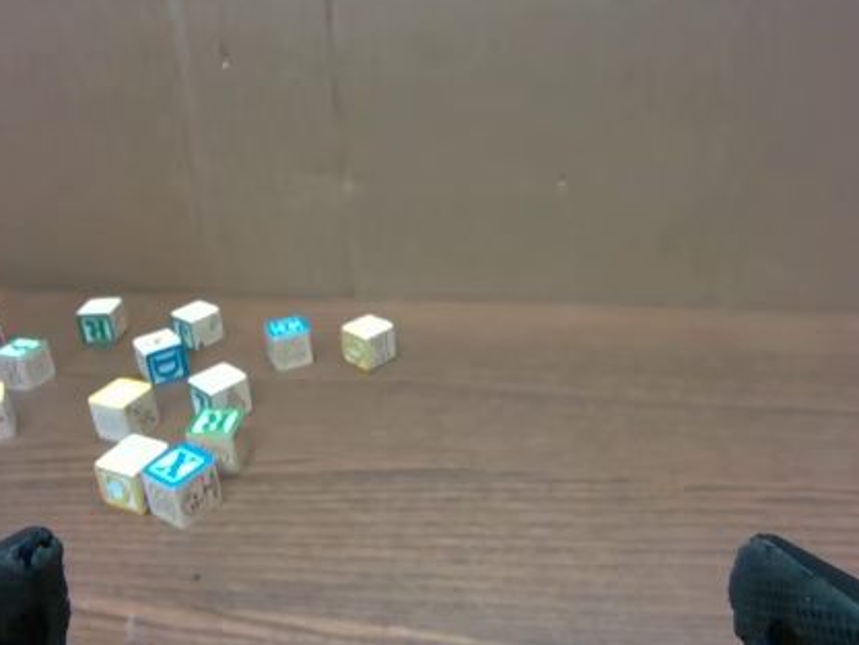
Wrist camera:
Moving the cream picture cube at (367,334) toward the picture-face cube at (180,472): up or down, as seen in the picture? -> down
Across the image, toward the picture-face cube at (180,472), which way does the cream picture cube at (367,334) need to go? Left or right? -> left
